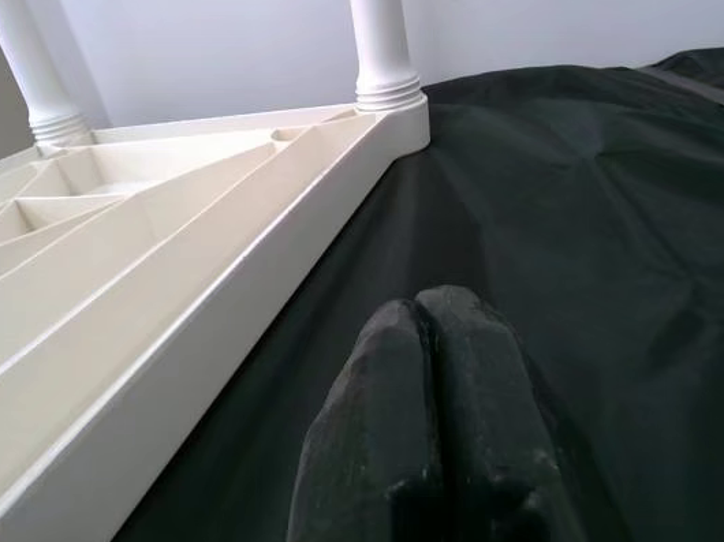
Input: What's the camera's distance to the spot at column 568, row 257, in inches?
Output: 9.7 inches
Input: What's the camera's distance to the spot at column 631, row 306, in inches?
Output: 8.2 inches
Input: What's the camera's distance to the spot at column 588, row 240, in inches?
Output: 10.0 inches
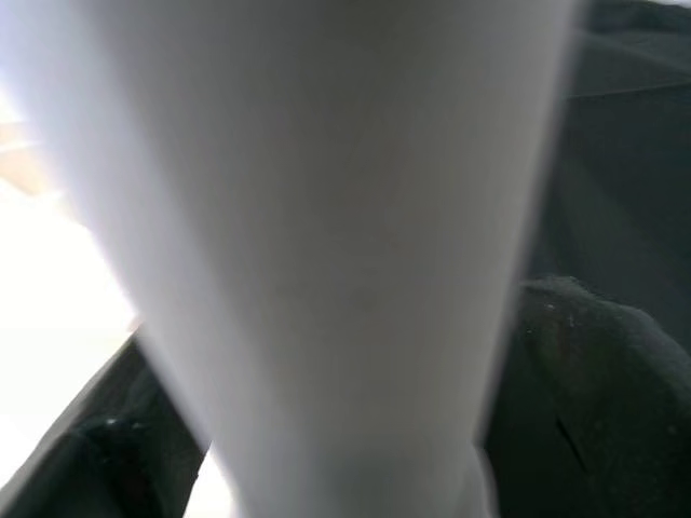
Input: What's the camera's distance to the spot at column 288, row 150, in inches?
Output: 2.4 inches
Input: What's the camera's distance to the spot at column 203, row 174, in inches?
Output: 2.4 inches
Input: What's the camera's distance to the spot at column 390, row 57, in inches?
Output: 1.5 inches
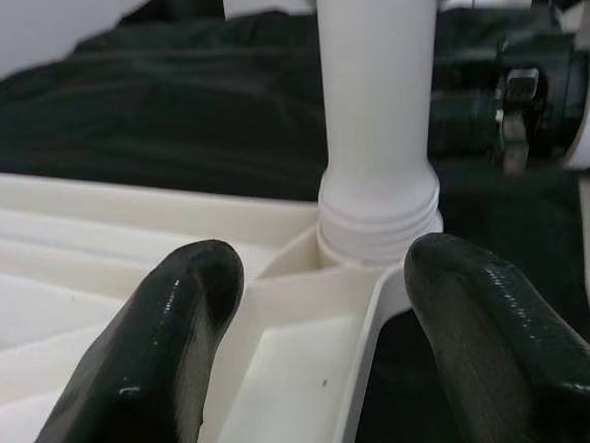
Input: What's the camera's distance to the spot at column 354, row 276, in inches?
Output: 8.6 inches
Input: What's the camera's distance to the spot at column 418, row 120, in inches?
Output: 7.2 inches
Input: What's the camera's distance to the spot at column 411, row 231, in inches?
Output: 8.3 inches
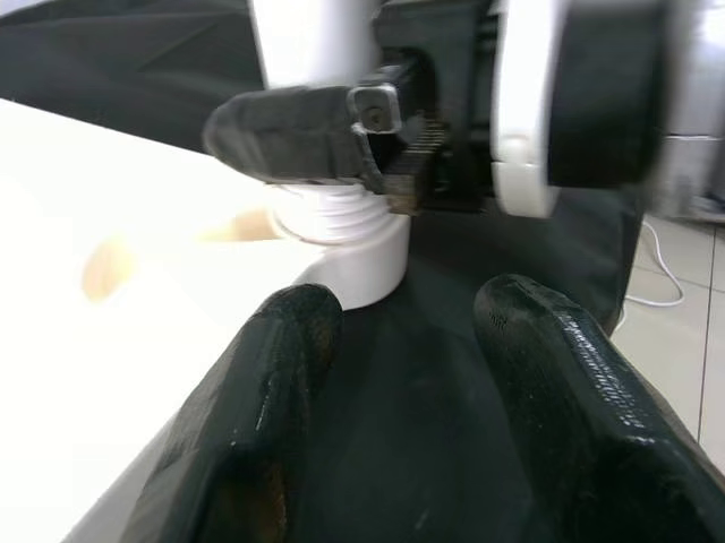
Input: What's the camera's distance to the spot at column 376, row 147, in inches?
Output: 4.8 inches
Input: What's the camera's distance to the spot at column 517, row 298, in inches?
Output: 3.3 inches
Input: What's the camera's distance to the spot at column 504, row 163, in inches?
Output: 4.4 inches
